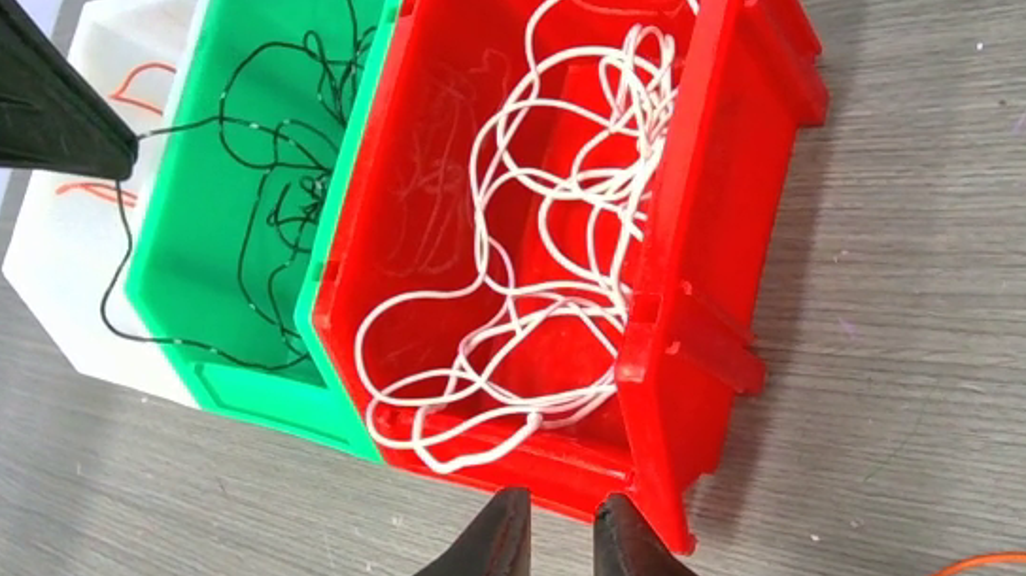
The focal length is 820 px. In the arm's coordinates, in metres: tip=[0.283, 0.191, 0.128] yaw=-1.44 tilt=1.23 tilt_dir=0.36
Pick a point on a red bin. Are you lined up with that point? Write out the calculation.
Red bin: pixel (641, 448)
Spot straight below the gripper: (773, 564)
Error right in the image ≈ -0.012 m
Error up in the image ≈ 0.025 m
Image right, in the arm's axes = (cos(yaw), sin(yaw)) = (cos(-1.44), sin(-1.44)) = (0.130, -0.991)
Image up, in the arm's axes = (-sin(yaw), cos(yaw)) = (0.991, 0.130)
Move = error right × image right + error up × image up = -0.012 × (0.130, -0.991) + 0.025 × (0.991, 0.130) = (0.023, 0.015) m
Target = tip + move = (0.283, 0.191) + (0.023, 0.015) = (0.306, 0.206) m
Distance to move = √(0.023² + 0.015²) = 0.027 m
Lined up (within 0.02 m)? 0.027 ≥ 0.02, so no
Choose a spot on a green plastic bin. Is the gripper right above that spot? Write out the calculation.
Green plastic bin: pixel (203, 301)
Spot straight below the gripper: (773, 564)
Error right in the image ≈ -0.236 m
Error up in the image ≈ 0.125 m
Image right, in the arm's axes = (cos(yaw), sin(yaw)) = (cos(-1.44), sin(-1.44)) = (0.130, -0.991)
Image up, in the arm's axes = (-sin(yaw), cos(yaw)) = (0.991, 0.130)
Move = error right × image right + error up × image up = -0.236 × (0.130, -0.991) + 0.125 × (0.991, 0.130) = (0.093, 0.250) m
Target = tip + move = (0.283, 0.191) + (0.093, 0.250) = (0.376, 0.441) m
Distance to move = √(0.093² + 0.250²) = 0.267 m
Lined up (within 0.02 m)? 0.267 ≥ 0.02, so no
